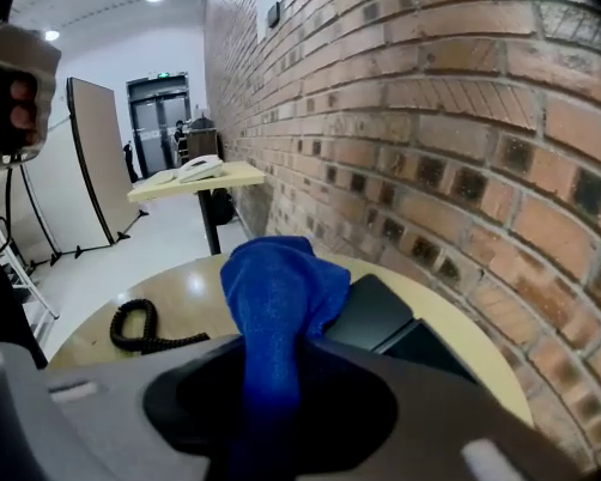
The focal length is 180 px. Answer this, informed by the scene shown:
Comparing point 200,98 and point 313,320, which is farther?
point 200,98

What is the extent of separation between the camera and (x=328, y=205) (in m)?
0.51

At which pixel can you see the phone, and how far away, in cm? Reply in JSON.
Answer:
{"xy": [382, 316], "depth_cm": 10.8}

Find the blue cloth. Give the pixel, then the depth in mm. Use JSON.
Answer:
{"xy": [280, 287], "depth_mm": 100}

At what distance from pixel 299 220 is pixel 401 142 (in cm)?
45.6

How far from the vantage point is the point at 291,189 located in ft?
2.27

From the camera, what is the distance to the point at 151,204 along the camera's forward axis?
239.7 cm

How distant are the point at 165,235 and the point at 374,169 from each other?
81.94 inches

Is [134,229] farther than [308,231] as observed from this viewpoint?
Yes

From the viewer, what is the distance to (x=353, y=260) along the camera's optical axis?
32.5 cm

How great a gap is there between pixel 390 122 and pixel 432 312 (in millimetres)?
321

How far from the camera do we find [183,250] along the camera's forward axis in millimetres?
1461

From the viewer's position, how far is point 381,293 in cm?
12.0

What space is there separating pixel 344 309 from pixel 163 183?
0.90 m

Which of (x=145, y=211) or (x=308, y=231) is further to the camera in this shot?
(x=145, y=211)

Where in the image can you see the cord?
(138, 326)

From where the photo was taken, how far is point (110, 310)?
0.16 metres

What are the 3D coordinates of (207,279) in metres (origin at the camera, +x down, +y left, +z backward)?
(0.060, 0.141, -0.249)

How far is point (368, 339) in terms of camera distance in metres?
0.10

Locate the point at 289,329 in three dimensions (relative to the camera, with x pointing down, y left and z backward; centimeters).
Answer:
(4.9, 0.5, -9.2)
